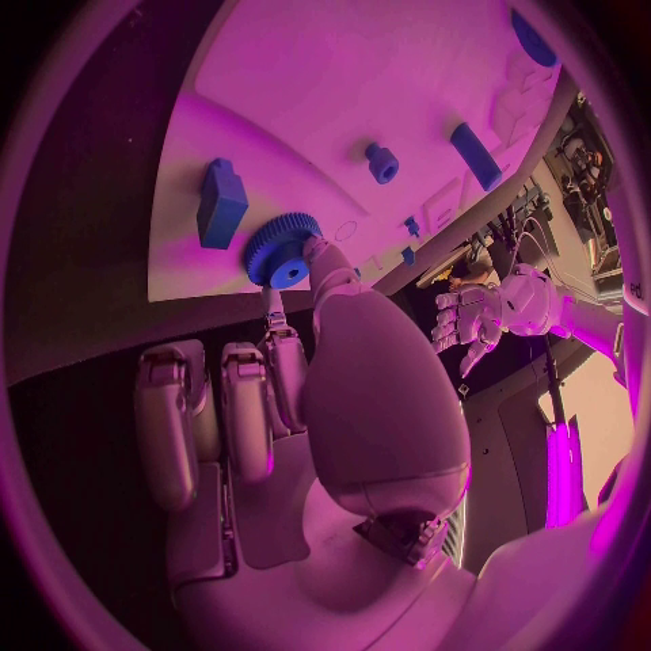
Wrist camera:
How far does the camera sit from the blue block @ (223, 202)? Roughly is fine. 50 mm
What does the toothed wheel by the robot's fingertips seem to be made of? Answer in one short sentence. It seems to be made of plastic.
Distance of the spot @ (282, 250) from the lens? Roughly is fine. 112 mm
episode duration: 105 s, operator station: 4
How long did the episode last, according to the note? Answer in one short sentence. The episode lasted 105 seconds.
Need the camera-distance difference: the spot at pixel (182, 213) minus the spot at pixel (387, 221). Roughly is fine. -105 mm
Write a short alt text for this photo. Robot hand gripping a blue gear under purple light
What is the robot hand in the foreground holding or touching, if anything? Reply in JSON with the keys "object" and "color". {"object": "gear", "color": "blue"}
